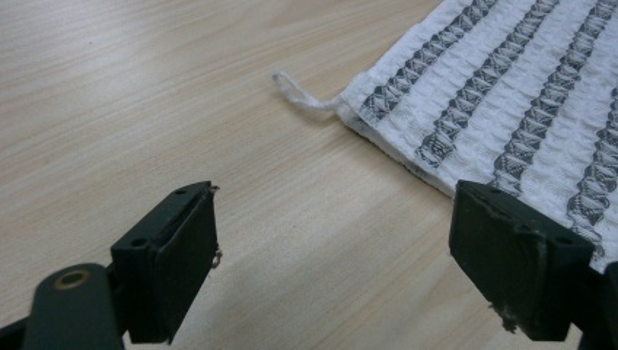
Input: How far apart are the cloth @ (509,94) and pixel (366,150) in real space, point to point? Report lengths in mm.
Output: Roughly 92 mm.
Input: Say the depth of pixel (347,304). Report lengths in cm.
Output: The camera is 11.7 cm from pixel (347,304).
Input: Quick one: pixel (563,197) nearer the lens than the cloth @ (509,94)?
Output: Yep
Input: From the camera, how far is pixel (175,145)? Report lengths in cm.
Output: Estimated at 14.8 cm.
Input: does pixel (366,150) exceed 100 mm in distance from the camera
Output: Yep
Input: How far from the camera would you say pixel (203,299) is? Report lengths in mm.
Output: It's roughly 115 mm from the lens.
